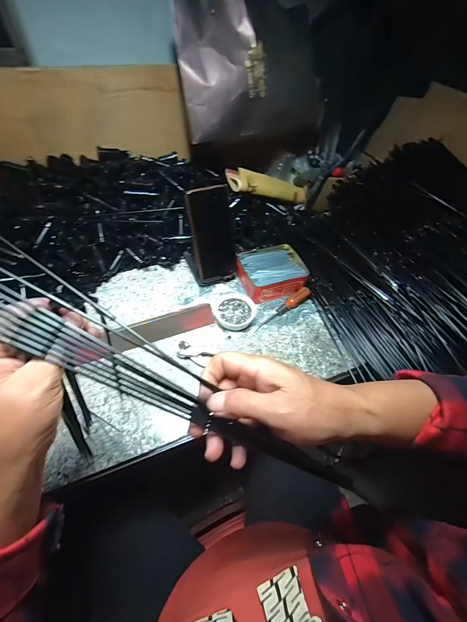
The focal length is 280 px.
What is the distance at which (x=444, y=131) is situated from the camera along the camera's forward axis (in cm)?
62.5

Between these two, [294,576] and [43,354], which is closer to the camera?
[43,354]

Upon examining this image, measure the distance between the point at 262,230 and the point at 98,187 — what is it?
1.152 ft

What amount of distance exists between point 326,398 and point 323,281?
399 mm

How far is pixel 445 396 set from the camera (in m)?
0.230

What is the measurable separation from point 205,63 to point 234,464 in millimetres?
651

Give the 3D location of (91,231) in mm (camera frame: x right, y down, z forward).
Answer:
(-272, -152, 532)

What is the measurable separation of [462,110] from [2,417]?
2.960ft

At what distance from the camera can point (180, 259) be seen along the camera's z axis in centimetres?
60.9

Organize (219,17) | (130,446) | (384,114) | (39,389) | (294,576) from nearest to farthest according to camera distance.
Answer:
(39,389) → (294,576) → (130,446) → (219,17) → (384,114)

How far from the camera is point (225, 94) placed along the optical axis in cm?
53.6

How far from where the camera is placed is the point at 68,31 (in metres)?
0.537

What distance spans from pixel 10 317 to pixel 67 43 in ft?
2.159

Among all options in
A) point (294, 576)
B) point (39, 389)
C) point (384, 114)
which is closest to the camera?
point (39, 389)

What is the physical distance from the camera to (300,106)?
0.606 m

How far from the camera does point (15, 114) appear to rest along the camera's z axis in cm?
52.3

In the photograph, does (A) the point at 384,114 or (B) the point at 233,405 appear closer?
(B) the point at 233,405

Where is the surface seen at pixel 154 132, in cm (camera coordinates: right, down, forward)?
(-17.8, -40.5, 63.3)

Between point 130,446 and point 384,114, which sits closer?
point 130,446

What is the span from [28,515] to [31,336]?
12.9 cm

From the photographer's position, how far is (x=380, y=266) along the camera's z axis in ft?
1.795

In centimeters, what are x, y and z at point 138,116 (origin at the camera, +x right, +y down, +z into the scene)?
(-20.5, -41.7, 59.9)

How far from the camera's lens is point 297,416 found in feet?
0.635
